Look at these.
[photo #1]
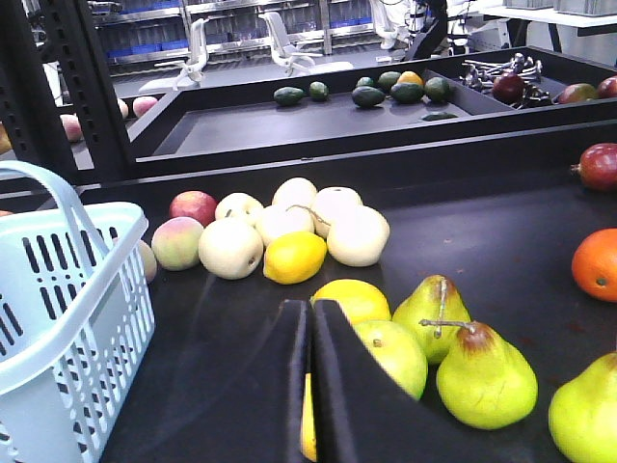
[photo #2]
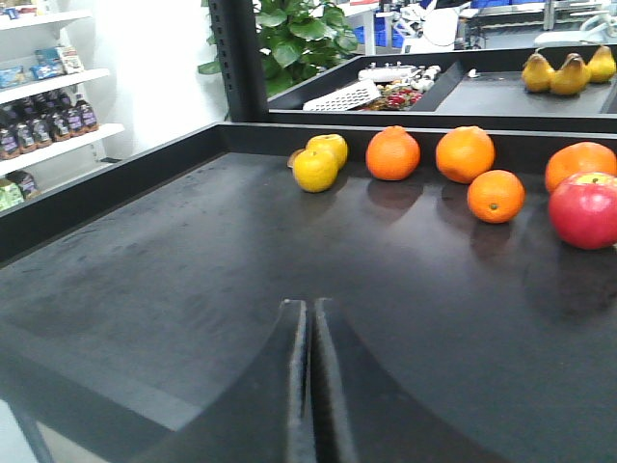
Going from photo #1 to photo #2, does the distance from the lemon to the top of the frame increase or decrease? decrease
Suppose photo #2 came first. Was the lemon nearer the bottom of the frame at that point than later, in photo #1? no
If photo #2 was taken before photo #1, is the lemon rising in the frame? no
